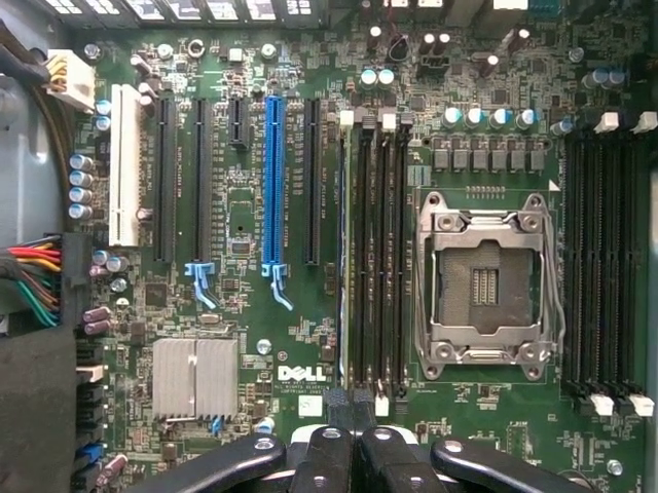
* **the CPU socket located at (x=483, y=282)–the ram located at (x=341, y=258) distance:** 7.9 centimetres
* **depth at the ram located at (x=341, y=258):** 22.3 centimetres
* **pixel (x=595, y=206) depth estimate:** 22.0 centimetres
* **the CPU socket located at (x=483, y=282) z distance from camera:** 22.3 centimetres
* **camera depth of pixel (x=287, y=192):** 22.7 centimetres
